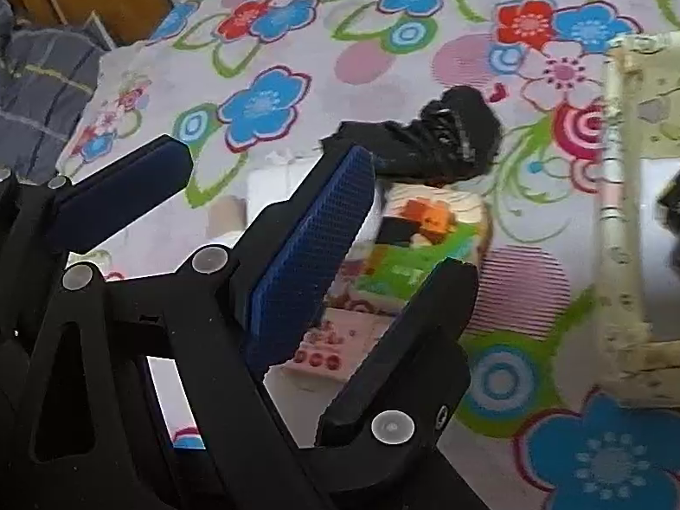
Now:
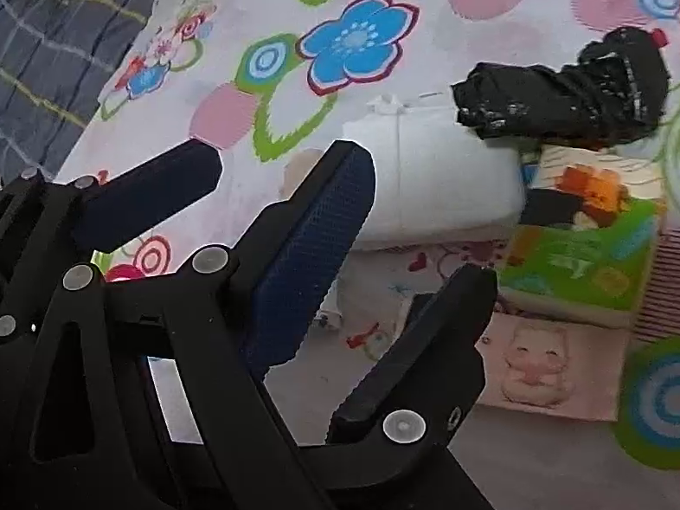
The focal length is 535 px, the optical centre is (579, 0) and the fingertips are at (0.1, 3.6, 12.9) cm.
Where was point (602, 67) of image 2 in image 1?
[437, 120]
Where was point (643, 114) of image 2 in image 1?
[471, 156]
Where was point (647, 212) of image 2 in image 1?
[469, 233]
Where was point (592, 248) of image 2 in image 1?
[424, 260]
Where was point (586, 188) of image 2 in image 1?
[423, 215]
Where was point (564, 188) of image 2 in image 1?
[406, 215]
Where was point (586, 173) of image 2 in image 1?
[423, 204]
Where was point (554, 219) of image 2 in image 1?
[397, 239]
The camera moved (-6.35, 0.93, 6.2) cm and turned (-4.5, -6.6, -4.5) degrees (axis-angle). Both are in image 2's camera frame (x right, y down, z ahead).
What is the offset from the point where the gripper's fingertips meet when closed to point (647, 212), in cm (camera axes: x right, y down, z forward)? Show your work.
Same point in image 1: (469, 233)
Lens distortion: too large to triangulate
Estimated depth: about 20.7 cm
Right of the camera: about 2.8 cm
Down from the camera: about 8.8 cm
From the fingertips = (right, down, depth) - fingertips = (2.8, 8.8, 20.7) - (0.1, 3.6, 12.9) = (2.7, 5.2, 7.8) cm
Would closing now pinch that exact spot? no
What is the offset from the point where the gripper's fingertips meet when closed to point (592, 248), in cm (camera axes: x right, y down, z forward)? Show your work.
Same point in image 1: (424, 260)
Lens distortion: too large to triangulate
Estimated depth: about 19.4 cm
Right of the camera: about 0.5 cm
Down from the camera: about 9.7 cm
From the fingertips = (right, down, depth) - fingertips = (0.5, 9.7, 19.4) - (0.1, 3.6, 12.9) = (0.4, 6.1, 6.5) cm
Would closing now pinch that exact spot? no
